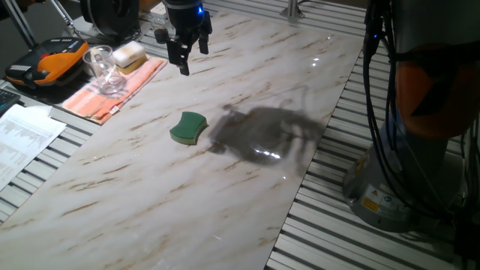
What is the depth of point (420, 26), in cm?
46.1
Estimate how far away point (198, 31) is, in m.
0.776
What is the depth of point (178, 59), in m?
0.747
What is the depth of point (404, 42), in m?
0.484
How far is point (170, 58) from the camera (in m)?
0.753
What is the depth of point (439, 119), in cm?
48.7
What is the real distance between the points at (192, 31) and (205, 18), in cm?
6.2
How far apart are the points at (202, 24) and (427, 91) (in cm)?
52.7
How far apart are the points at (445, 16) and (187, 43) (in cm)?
49.5
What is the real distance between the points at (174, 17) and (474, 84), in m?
0.545
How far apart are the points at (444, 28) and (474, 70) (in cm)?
6.8
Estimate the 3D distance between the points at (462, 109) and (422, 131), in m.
0.060
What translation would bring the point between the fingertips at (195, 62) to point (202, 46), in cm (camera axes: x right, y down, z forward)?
1.7, -4.3, 1.1
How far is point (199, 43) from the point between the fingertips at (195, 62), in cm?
5.1
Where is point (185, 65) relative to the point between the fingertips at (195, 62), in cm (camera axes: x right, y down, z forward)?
-1.5, 1.8, -5.2
